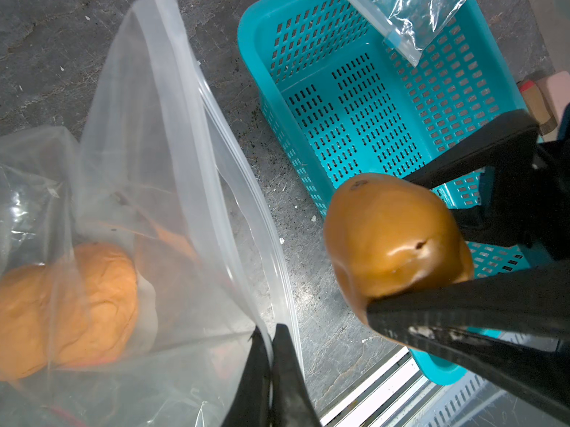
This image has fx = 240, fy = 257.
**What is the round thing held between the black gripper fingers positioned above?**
It is held above the edge of a plastic basket and the dark surface beside it.

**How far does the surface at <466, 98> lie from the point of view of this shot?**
approx. 30.2 cm

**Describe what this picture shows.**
A black gripper holds a brownish-orange, potato-like object near a turquoise basket, while another gripper touches an open clear plastic bag with similar orange-brown objects in it.

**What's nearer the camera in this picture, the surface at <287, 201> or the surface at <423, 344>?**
the surface at <423, 344>

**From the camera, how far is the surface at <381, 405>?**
approx. 33.2 cm

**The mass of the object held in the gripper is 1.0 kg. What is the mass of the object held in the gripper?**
1.0 kg

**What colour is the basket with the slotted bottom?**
The basket is turquoise blue.

